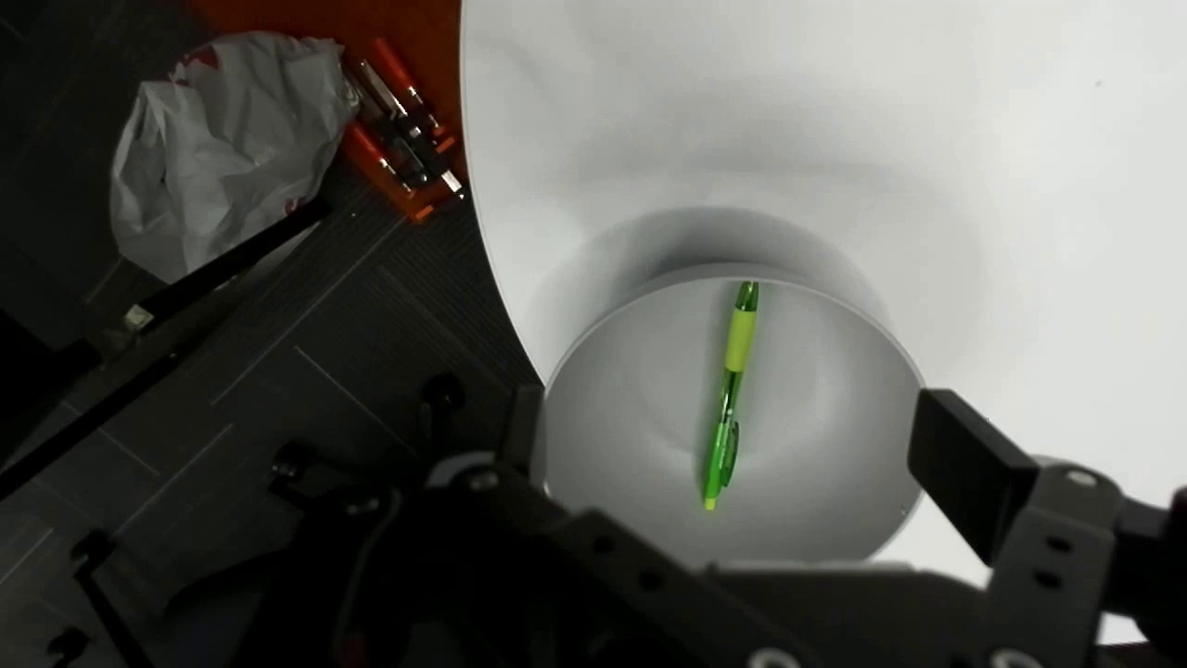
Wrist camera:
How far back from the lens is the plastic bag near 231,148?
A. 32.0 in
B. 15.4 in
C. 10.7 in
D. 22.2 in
A.
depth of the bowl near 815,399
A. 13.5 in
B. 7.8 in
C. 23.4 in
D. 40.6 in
A.
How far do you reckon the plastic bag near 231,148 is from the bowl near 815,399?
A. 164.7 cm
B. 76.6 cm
B.
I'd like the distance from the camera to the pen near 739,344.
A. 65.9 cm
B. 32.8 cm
B.
